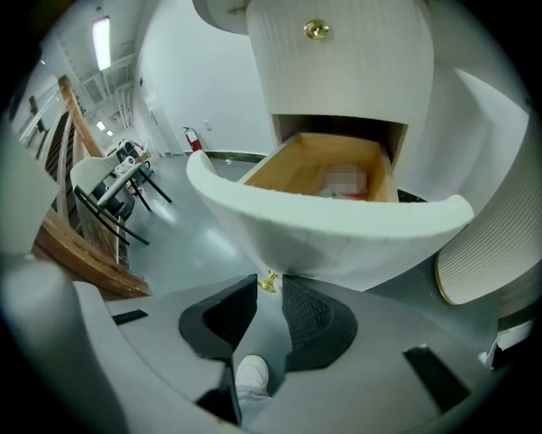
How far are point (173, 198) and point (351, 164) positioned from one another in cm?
132.2

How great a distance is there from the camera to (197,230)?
701 millimetres

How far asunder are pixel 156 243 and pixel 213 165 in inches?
36.60

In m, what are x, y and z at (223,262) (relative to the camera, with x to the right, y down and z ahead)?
(-0.220, 0.208, 0.547)

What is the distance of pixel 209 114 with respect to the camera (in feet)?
3.02

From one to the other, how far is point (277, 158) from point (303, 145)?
113 mm

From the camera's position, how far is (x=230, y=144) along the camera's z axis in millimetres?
1080

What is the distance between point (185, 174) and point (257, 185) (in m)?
1.56

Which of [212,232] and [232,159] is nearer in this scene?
[212,232]

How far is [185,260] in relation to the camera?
0.58 m

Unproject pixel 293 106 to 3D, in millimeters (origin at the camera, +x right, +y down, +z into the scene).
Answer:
(31, -163, 154)

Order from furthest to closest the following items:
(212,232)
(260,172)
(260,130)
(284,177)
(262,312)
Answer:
(260,130) > (212,232) > (262,312) > (284,177) > (260,172)

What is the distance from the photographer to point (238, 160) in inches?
46.31

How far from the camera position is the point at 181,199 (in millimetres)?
962

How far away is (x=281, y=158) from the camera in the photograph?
26.4 cm

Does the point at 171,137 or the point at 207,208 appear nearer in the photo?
the point at 207,208

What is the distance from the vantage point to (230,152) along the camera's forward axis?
3.766 feet

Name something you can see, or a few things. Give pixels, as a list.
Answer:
- white cabinet (339, 77)
- drawer (339, 242)
